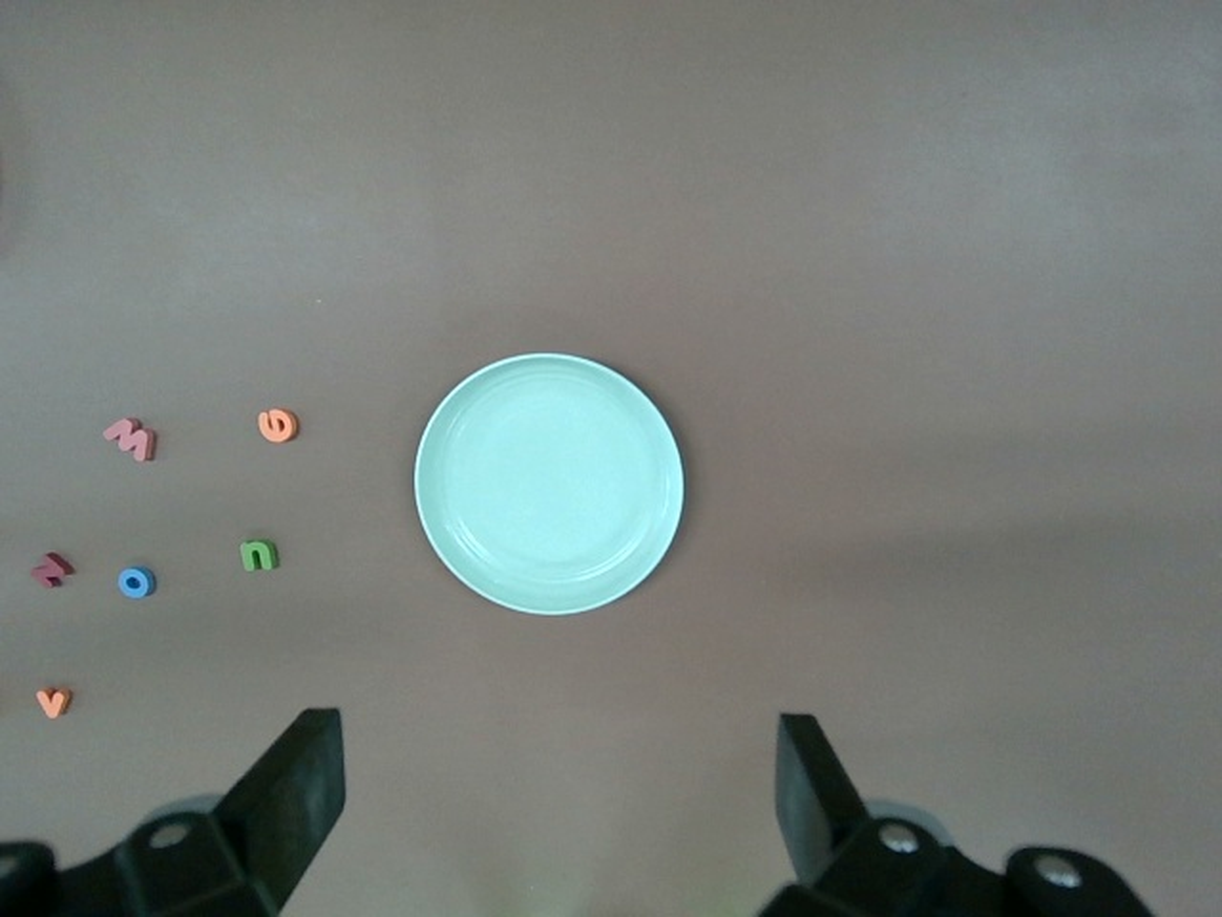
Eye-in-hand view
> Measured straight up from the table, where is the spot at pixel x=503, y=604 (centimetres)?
1.9
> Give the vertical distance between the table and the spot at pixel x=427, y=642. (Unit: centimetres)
0.0
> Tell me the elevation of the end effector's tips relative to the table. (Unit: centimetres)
40.1
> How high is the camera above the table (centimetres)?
54.8
